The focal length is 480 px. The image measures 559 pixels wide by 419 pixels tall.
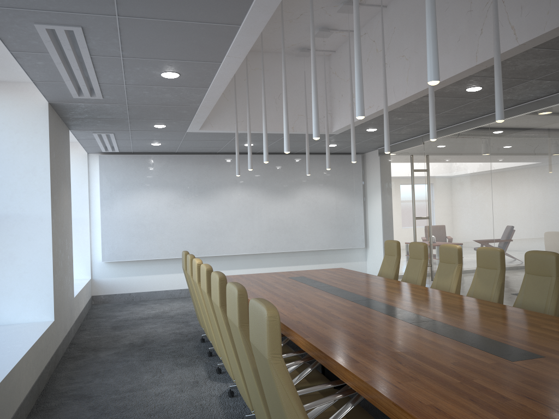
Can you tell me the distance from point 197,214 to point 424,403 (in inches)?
382

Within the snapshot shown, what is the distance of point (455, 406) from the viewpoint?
240 centimetres

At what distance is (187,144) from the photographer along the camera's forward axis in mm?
10494

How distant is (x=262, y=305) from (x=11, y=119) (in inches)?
210

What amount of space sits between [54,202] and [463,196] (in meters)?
6.98

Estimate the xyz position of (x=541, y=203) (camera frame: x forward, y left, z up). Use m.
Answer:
(7.33, -3.96, 0.10)

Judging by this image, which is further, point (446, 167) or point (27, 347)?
point (446, 167)

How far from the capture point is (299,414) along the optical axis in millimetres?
2442

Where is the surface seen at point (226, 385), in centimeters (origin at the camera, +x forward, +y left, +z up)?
(542, 59, -197)

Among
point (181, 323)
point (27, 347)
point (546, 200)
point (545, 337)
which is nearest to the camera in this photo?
point (545, 337)

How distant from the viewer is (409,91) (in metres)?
6.77

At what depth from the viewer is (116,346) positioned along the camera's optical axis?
7291 mm

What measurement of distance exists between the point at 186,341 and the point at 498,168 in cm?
586

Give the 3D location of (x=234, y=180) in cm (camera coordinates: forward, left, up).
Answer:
(1197, 111, 71)

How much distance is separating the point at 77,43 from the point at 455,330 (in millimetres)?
4304

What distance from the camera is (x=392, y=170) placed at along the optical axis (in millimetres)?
11614

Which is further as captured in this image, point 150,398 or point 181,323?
point 181,323

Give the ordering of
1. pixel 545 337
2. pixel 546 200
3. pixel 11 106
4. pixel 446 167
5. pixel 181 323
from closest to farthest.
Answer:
pixel 545 337 < pixel 11 106 < pixel 546 200 < pixel 181 323 < pixel 446 167

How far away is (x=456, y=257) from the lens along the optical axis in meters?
6.51

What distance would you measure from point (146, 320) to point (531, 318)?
6.91m

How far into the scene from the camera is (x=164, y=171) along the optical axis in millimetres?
11512

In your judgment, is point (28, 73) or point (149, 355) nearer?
point (28, 73)

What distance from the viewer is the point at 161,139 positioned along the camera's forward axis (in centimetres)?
974
